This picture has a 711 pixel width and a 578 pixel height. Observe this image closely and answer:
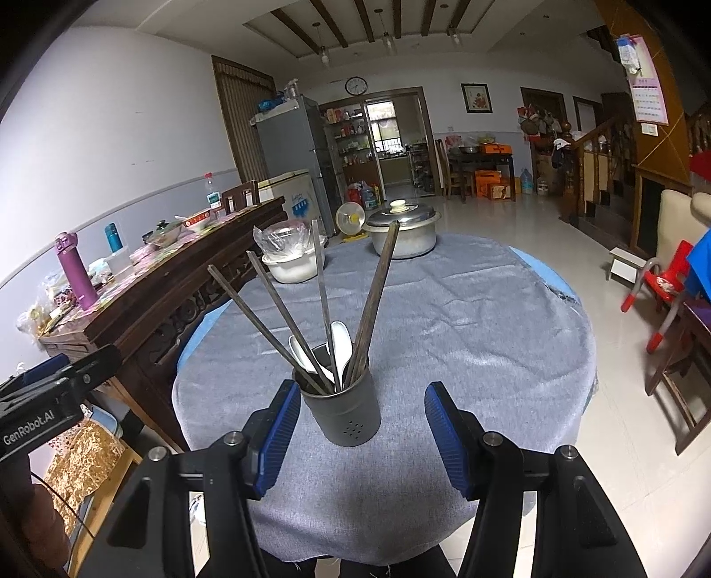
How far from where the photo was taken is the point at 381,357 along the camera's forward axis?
16.36 inches

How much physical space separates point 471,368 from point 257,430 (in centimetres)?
33.4

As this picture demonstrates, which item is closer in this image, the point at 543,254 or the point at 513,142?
the point at 543,254

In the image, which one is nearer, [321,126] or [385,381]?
[385,381]

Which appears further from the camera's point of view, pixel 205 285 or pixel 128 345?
pixel 205 285

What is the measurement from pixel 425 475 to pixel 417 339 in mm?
229

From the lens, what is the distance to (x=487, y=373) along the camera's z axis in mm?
337

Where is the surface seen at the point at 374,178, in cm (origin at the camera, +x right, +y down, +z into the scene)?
(25.4, -237.0, 438.4)

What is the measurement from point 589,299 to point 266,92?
4343 millimetres

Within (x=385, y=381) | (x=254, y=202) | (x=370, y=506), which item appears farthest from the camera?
(x=254, y=202)

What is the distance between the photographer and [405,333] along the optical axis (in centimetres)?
45.0

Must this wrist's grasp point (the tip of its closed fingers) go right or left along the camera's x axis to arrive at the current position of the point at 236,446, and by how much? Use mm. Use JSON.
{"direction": "left", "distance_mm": 38}

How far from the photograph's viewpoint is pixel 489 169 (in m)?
3.605

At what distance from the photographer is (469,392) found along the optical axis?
0.319 m

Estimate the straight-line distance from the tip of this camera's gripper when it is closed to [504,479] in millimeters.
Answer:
83

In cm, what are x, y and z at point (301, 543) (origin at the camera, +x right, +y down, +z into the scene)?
(-6.0, 23.7, 20.3)

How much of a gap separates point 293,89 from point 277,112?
343 millimetres

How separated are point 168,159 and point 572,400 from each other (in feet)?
7.781

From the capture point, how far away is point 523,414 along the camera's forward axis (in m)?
0.268

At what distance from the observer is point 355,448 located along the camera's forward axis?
0.947 feet

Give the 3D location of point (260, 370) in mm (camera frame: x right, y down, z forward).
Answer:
(-171, 98, 442)

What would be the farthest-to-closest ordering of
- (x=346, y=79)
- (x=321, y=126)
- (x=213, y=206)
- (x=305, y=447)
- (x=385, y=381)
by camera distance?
(x=346, y=79)
(x=321, y=126)
(x=213, y=206)
(x=385, y=381)
(x=305, y=447)

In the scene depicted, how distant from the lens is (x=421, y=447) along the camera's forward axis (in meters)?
0.273

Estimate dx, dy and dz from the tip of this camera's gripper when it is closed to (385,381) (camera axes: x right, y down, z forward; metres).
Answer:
(0.033, 0.058, 0.242)

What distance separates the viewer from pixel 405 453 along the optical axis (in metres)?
0.272

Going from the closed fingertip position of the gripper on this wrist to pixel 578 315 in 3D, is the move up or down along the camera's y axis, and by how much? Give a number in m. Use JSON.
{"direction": "up", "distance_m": 0.034}

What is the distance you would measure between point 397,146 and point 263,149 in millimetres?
2708
